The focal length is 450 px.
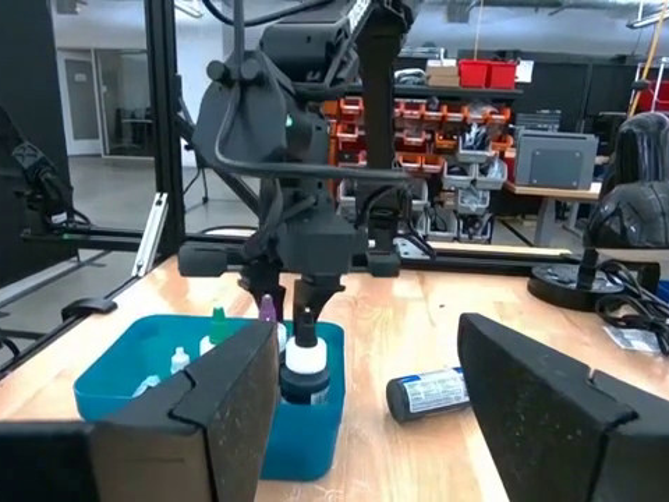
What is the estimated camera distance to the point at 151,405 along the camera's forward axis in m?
0.061

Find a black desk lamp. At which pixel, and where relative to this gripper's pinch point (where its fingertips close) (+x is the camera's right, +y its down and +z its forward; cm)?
(639, 195), offset (33.1, -8.1, 39.8)

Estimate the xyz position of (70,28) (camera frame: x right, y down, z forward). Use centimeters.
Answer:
(-260.5, -219.0, 437.6)

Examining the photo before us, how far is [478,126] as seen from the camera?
2.200m

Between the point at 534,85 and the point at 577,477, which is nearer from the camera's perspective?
the point at 577,477

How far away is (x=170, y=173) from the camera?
760mm

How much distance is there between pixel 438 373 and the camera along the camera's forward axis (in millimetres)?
400

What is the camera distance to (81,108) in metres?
4.584

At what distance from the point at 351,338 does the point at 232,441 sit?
0.470 meters

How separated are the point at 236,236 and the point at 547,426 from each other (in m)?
0.820

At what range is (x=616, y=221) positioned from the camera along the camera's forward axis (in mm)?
514

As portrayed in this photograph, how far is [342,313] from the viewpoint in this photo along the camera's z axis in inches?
23.50

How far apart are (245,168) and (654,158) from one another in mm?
476

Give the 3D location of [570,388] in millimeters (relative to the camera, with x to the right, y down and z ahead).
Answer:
(36, 21, 68)

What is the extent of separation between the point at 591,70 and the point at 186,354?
13.663ft

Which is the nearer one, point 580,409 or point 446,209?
point 580,409

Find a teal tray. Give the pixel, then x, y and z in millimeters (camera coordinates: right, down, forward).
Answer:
(116,370), at (-172, 94, 351)

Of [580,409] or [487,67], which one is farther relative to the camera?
[487,67]

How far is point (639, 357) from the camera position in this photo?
0.507m
